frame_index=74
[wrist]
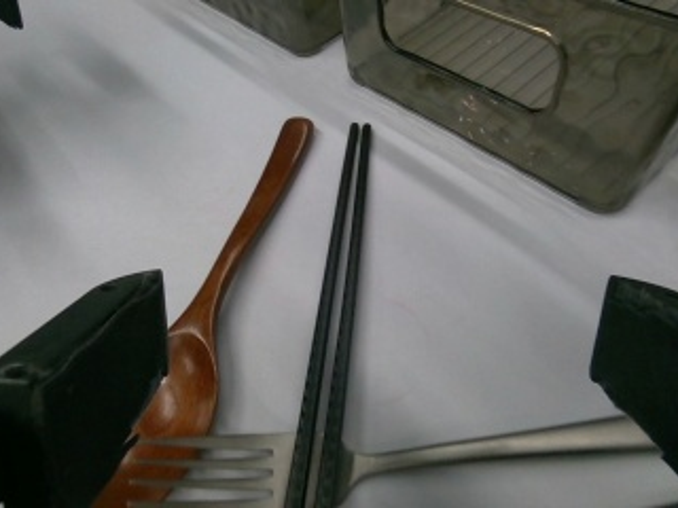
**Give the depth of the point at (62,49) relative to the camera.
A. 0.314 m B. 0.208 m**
A.

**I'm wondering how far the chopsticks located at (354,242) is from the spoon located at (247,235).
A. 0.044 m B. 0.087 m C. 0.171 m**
A.

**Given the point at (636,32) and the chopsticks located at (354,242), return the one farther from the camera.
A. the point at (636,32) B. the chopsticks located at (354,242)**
B.

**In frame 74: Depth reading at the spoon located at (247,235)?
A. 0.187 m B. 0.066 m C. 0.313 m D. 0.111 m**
A.

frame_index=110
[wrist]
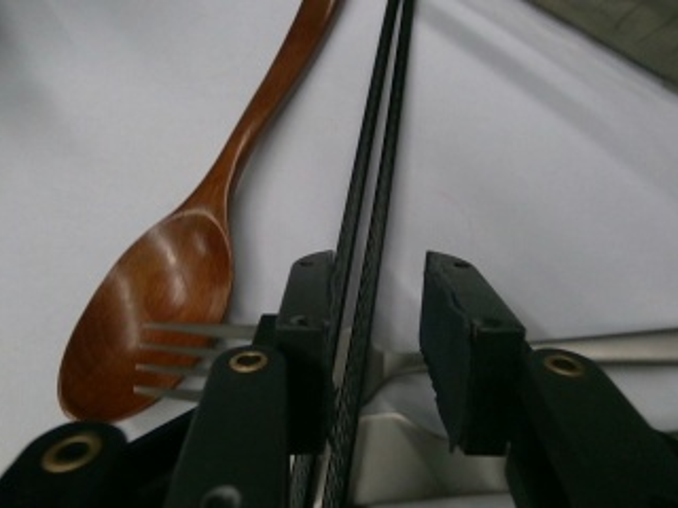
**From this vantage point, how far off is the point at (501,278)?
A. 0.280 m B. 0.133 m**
B.

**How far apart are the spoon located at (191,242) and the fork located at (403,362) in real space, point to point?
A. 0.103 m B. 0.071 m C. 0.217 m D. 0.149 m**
B.

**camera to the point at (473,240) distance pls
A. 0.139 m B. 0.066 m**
A.

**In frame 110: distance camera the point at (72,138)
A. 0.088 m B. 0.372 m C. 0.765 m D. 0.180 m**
D.

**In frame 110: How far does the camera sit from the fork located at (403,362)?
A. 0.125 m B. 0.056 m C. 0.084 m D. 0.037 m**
A.

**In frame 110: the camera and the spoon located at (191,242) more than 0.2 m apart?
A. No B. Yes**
A.

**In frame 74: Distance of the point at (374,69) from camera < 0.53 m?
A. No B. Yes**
B.

